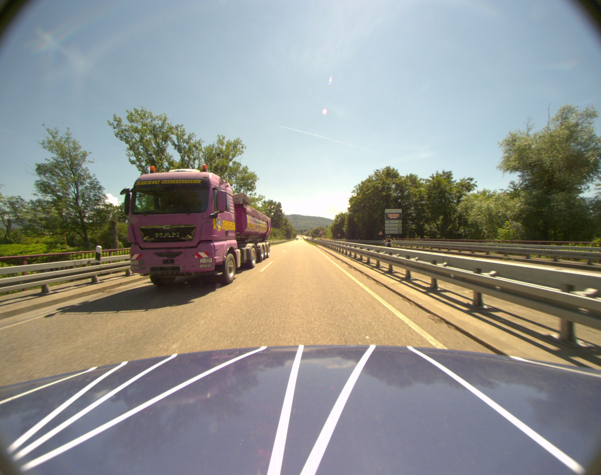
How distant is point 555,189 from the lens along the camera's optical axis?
921 inches

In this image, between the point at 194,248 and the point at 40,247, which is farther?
the point at 40,247

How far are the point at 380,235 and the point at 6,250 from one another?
103m

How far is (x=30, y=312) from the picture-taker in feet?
15.7

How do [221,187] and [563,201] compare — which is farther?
[563,201]

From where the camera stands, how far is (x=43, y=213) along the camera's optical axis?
37.3m

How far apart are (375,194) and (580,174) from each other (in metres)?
24.4

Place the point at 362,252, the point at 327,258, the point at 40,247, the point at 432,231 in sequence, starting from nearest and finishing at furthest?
the point at 362,252
the point at 327,258
the point at 432,231
the point at 40,247

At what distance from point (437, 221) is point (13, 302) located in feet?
129

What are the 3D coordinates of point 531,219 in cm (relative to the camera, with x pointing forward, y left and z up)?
(2392, -2607, 230)

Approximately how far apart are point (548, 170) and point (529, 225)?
6.45 metres

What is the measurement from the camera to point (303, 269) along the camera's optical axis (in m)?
10.6

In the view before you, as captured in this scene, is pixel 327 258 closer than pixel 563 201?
Yes

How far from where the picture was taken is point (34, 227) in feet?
119

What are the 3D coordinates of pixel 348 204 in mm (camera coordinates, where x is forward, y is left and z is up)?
(64923, -14346, 10898)

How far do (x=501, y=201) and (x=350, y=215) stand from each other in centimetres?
3965

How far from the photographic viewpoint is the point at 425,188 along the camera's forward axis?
34403 millimetres

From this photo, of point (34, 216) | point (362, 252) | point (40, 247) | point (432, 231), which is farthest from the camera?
point (40, 247)

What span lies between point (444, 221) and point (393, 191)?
38.7 ft

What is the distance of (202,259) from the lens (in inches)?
230

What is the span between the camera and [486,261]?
14455 millimetres

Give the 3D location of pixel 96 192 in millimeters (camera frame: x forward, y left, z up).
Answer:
(42520, 41309, 9529)

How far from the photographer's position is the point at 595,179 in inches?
801
